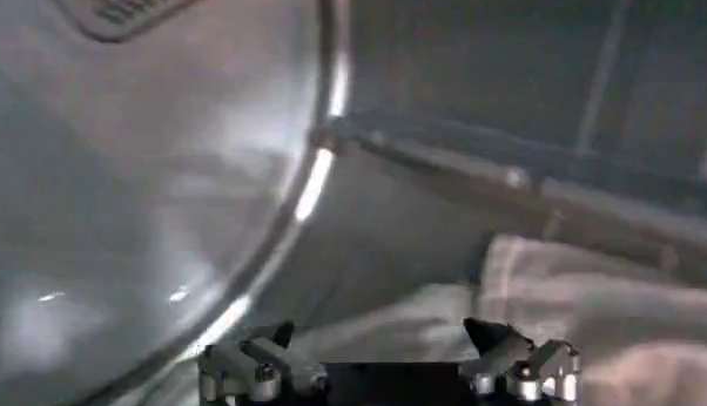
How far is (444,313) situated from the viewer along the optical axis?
0.275 m

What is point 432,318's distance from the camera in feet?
0.908

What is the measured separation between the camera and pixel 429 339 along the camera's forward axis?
27.0 cm

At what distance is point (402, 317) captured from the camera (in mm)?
286

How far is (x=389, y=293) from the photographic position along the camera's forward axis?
30.1cm

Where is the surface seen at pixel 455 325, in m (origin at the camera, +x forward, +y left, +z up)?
(0.268, -0.071, -0.085)

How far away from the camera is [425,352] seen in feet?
0.870

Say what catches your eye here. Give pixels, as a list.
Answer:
- steel drum (122, 200)
- clothes (569, 305)

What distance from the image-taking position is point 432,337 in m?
0.269

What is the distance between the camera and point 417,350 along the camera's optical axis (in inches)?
10.57
